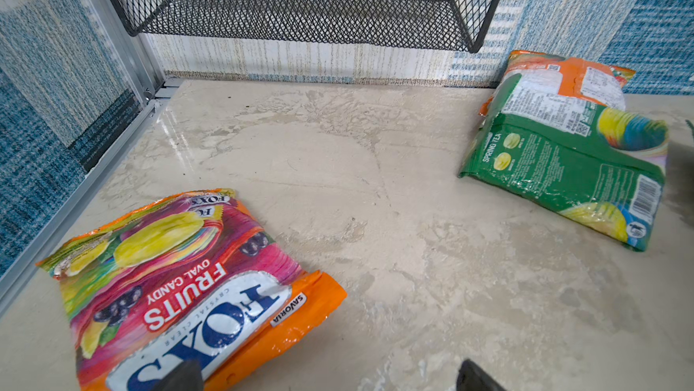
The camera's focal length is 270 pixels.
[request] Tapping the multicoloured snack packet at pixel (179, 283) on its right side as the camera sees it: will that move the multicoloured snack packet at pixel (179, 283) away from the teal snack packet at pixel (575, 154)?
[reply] yes
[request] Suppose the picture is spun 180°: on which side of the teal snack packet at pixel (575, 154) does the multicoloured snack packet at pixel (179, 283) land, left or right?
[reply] right
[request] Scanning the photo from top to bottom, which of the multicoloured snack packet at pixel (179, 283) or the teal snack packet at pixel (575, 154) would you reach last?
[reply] the multicoloured snack packet
